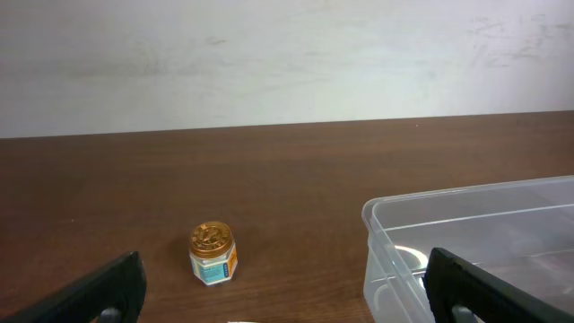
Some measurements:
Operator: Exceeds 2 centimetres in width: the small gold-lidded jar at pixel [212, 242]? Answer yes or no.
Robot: Yes.
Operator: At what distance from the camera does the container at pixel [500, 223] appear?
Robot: 28 centimetres.
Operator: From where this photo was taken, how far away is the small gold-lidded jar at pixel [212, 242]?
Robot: 27 centimetres.
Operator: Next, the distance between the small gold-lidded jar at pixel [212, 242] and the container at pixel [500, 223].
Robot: 28 centimetres.
